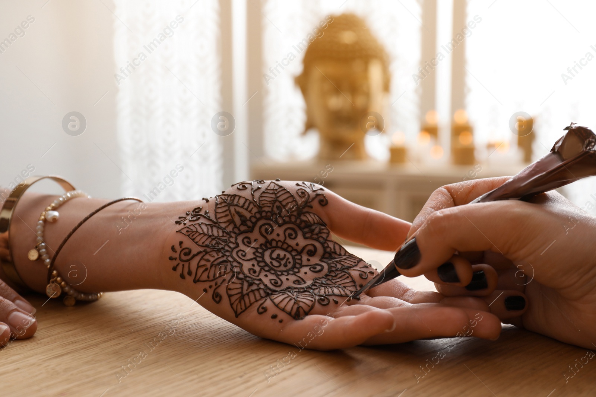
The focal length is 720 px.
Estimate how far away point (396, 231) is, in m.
0.375
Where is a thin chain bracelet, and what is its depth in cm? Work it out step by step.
Position in the image: (58, 280)
Edges: (57, 297), (123, 197)
Size in pixels = √((123 − 57)² + (297 − 197)²) = 120 px
Physical size ≈ 6.3 cm
Depth = focal length × physical size ÷ size in pixels = 720 × 6.3 ÷ 120 = 37.8 cm
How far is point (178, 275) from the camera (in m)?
0.354
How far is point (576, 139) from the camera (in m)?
0.300
